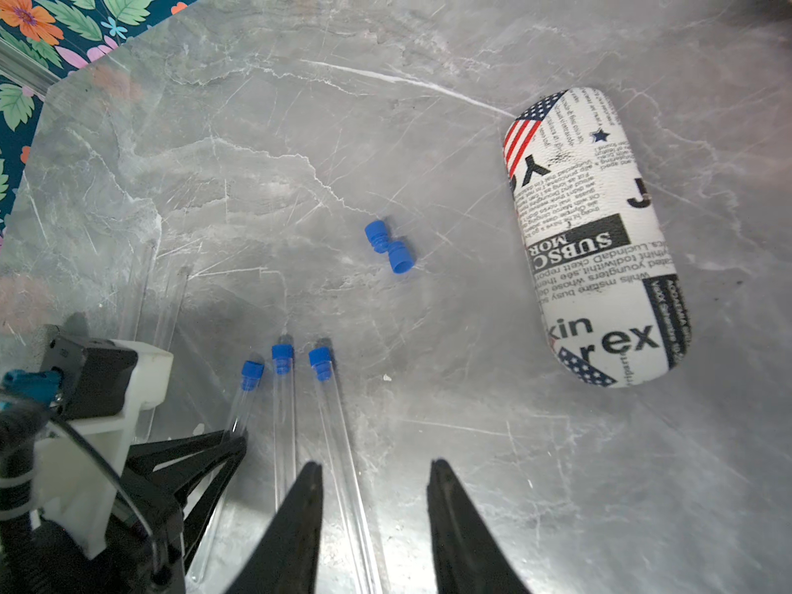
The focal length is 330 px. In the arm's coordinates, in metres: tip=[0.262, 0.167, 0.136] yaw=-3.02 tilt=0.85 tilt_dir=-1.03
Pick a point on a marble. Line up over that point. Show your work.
Marble: pixel (492, 463)
Where the gripper would land: (452, 437)
Error right in the picture ≈ 0.022 m
Error up in the picture ≈ -0.012 m
Picture right, in the arm's axes = (cos(yaw), sin(yaw)) = (cos(-3.02), sin(-3.02)) = (-0.993, -0.121)
Picture up, in the arm's axes = (-sin(yaw), cos(yaw)) = (0.121, -0.993)
Move = error right × picture right + error up × picture up = 0.022 × (-0.993, -0.121) + (-0.012) × (0.121, -0.993) = (-0.023, 0.009) m
Target = tip + move = (0.262, 0.167) + (-0.023, 0.009) = (0.239, 0.176) m
Length of the move = √((-0.023)² + 0.009²) = 0.025 m
Lined up before moving (within 0.02 m)? 0.025 ≥ 0.02, so no
